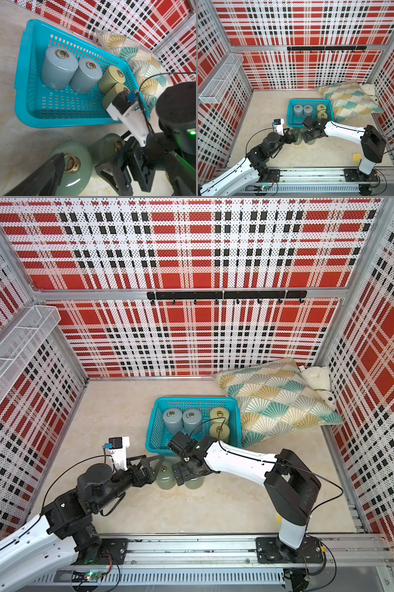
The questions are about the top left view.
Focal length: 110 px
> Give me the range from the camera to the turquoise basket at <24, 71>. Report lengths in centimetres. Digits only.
21.1
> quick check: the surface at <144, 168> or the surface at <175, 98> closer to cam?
surface at <175, 98>
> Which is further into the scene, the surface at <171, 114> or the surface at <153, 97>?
surface at <153, 97>
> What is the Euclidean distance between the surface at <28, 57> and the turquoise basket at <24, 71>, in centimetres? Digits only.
3.3
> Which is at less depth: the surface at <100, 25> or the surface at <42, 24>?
surface at <42, 24>
